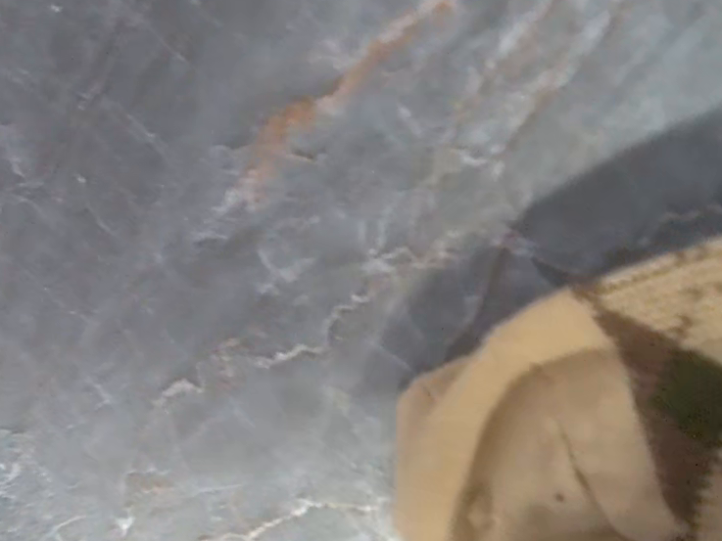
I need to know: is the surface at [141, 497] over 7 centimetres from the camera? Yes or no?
yes
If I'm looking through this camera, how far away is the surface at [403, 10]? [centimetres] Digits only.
14.9
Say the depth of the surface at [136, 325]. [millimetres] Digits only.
166
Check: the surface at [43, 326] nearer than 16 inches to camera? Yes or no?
yes
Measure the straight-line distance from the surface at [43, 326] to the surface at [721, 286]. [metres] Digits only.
0.154
